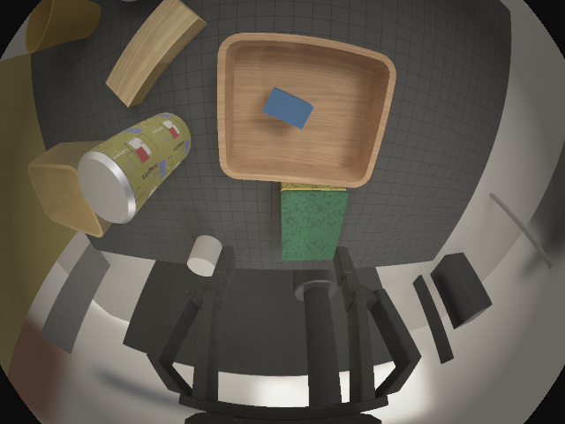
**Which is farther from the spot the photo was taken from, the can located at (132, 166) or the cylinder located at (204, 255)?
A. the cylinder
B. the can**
A

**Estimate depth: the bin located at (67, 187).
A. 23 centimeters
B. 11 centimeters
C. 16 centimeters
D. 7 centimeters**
A

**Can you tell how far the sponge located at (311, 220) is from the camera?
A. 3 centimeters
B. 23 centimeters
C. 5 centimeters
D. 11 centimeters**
B

